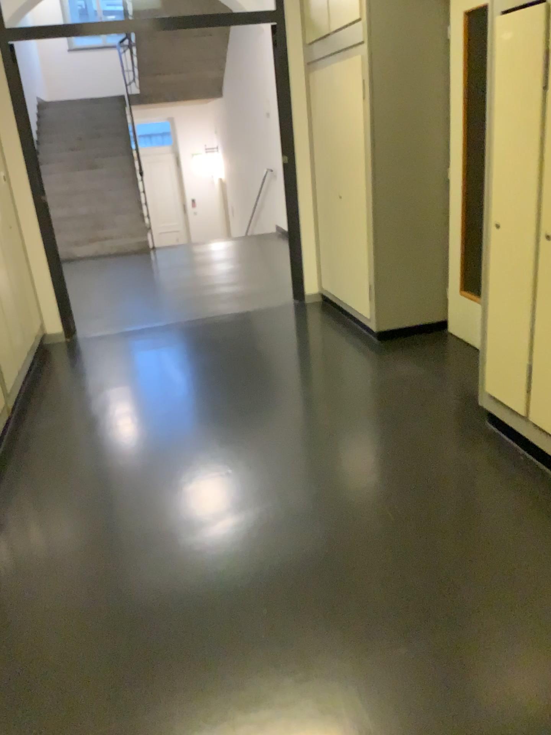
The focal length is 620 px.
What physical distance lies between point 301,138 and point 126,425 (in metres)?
2.80

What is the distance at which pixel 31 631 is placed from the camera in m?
1.99

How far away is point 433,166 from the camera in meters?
3.90

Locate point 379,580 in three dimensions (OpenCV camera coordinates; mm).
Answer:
(351, 740, 2066)

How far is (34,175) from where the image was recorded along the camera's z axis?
15.6 feet

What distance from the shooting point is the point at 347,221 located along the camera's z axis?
4316mm

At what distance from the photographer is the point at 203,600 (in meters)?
2.06

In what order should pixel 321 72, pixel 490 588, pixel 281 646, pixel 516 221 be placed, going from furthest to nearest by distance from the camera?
pixel 321 72 > pixel 516 221 > pixel 490 588 > pixel 281 646

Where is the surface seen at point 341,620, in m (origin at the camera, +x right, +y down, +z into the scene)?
(0.21, 0.81, 1.92)

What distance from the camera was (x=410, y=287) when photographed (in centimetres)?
412

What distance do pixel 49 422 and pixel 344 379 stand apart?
1.74 metres

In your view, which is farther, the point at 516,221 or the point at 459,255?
the point at 459,255

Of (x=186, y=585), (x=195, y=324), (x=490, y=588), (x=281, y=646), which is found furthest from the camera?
(x=195, y=324)

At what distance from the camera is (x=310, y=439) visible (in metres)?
3.04

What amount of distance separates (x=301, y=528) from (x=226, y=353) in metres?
2.09

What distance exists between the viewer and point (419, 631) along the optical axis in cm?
185

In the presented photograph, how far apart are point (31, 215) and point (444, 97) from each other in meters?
3.02

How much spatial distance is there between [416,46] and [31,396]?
3.15 meters

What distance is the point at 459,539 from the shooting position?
2.22 meters

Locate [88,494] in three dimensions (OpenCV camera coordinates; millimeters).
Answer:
(-829, 601, 2754)

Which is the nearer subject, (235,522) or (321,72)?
(235,522)

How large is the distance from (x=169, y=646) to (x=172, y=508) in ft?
2.48

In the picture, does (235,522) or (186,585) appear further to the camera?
(235,522)
